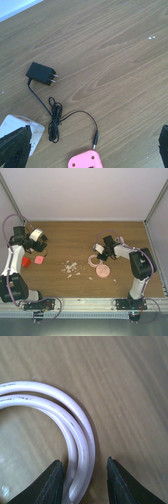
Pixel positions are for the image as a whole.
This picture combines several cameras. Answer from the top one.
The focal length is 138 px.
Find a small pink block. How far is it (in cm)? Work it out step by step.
Pixel: (85, 160)
Edges: (70, 159), (100, 159)
Size in pixels = 100 − 70 = 30 px
Actual size ≈ 5.2 cm
Distance from the camera = focal length × actual size / size in pixels = 138 × 5.2 / 30 = 23.9 cm
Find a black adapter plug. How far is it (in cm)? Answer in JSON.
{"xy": [40, 74], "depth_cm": 28.3}
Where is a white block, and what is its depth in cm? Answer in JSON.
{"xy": [34, 130], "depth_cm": 23.0}
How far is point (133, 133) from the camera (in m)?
0.263
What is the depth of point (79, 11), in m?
0.360
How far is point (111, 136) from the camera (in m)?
0.263
